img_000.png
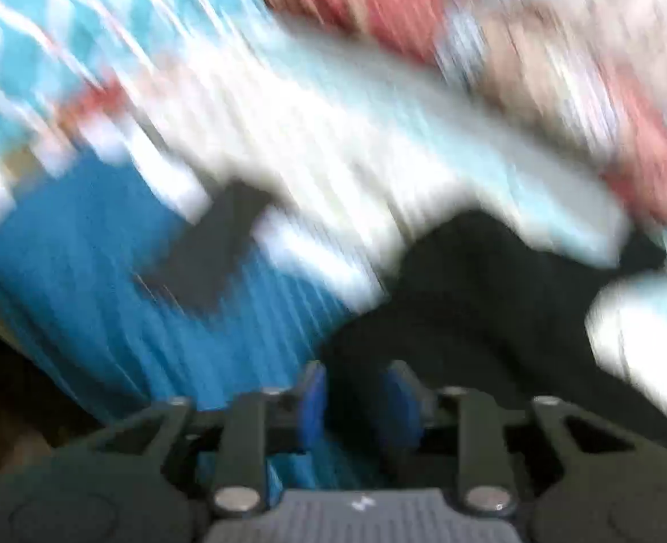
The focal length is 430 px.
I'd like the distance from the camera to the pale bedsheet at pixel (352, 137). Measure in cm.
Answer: 49.4 centimeters
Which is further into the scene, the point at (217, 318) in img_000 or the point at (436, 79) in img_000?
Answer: The point at (436, 79) in img_000
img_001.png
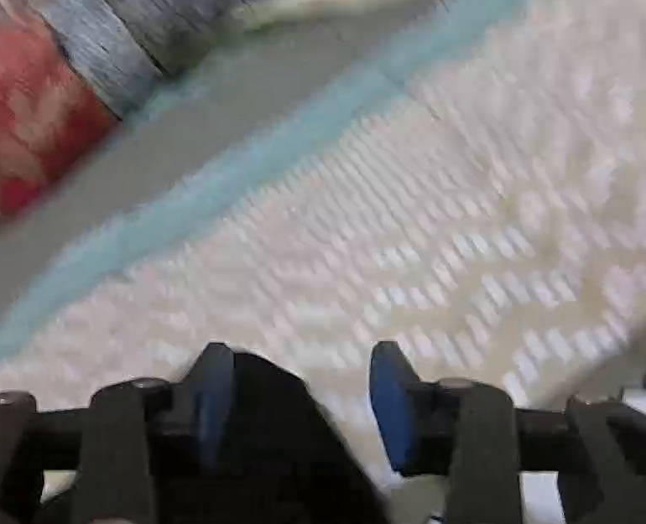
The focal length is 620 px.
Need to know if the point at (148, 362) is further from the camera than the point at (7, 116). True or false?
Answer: False
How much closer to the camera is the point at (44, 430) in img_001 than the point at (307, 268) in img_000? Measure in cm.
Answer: 26.3 centimeters
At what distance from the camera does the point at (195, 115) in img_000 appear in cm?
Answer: 42.2 centimeters
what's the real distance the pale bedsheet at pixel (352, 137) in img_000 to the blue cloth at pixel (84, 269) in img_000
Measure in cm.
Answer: 34.1 centimeters
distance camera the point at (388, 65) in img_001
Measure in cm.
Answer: 44.8 centimeters
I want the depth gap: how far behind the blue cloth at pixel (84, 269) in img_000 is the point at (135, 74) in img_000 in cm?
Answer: 15.2 centimeters
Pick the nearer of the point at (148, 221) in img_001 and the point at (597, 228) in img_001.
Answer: The point at (597, 228) in img_001
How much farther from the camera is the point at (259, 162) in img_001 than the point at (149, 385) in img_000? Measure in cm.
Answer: 19.2 centimeters
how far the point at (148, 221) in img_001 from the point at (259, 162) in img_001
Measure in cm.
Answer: 10.4 centimeters
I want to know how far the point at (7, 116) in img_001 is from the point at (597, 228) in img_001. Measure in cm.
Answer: 69.4 centimeters
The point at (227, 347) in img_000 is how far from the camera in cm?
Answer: 28.5 centimeters
